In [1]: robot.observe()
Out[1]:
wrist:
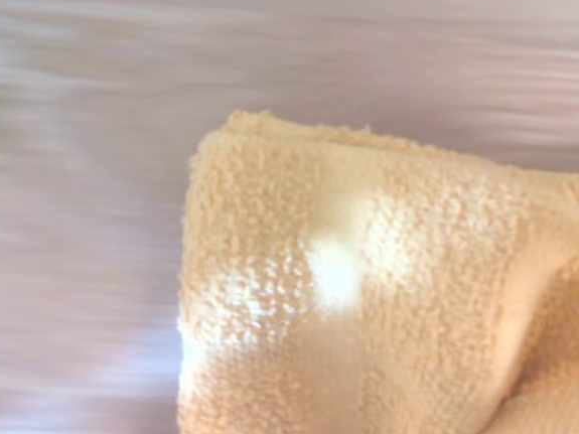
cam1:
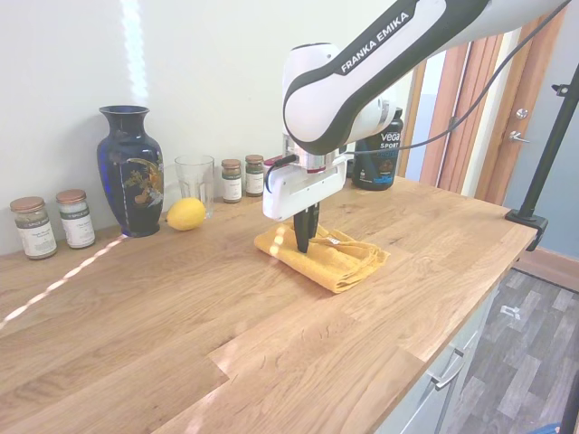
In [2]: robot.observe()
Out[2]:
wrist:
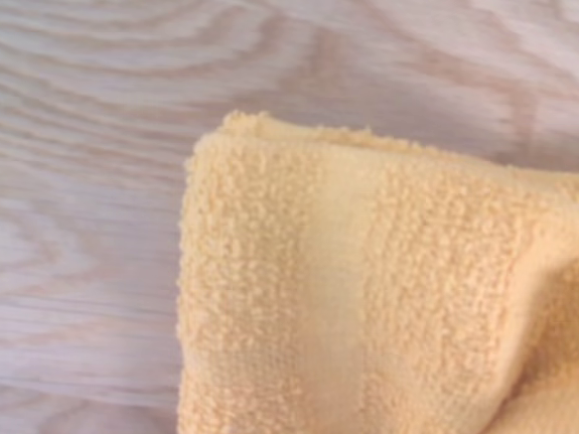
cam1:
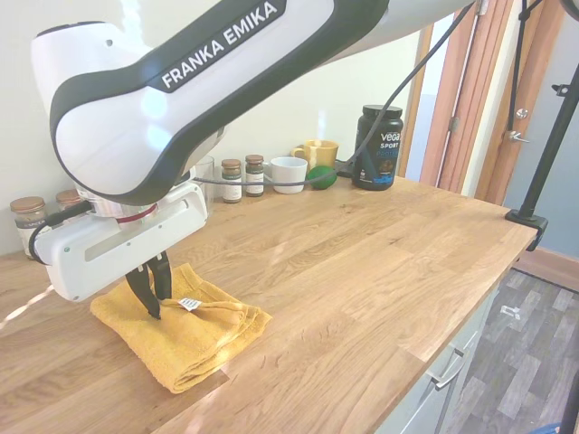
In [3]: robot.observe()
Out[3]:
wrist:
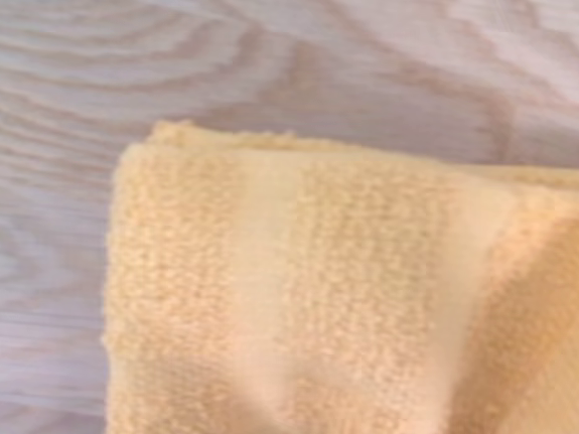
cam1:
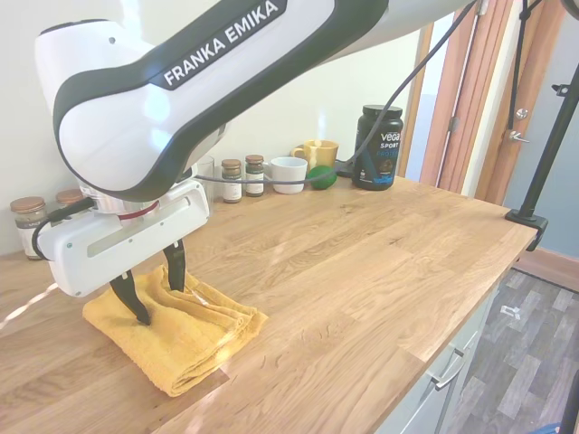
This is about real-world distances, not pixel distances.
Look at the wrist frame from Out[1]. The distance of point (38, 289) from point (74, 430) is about 3.8 centimeters.
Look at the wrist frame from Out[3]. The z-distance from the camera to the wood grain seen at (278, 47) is 16.1 centimeters.
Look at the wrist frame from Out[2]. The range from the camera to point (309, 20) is 16.0 centimeters.
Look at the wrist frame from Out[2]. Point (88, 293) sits 15.4 centimeters from the camera.
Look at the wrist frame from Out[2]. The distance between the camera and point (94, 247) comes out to 15.4 centimeters.
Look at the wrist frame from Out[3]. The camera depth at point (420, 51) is 16.5 centimeters.
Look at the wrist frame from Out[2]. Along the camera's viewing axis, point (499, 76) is 16.5 centimeters out.
